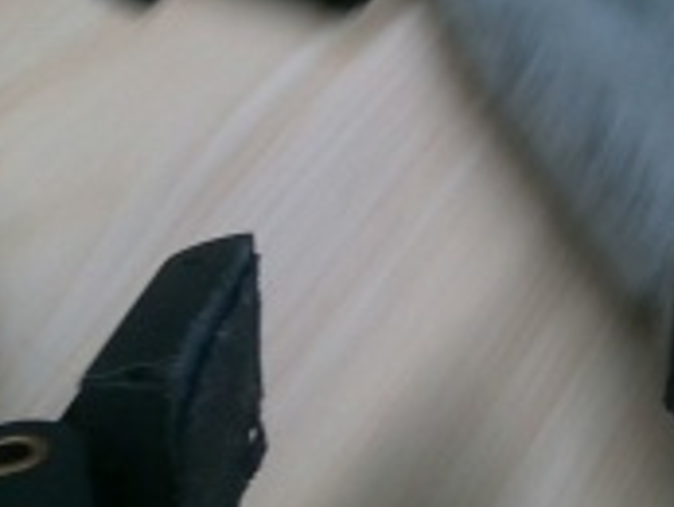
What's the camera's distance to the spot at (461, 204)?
0.165 meters.
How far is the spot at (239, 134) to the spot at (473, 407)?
0.070 meters.
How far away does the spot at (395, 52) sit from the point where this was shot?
0.183 meters.
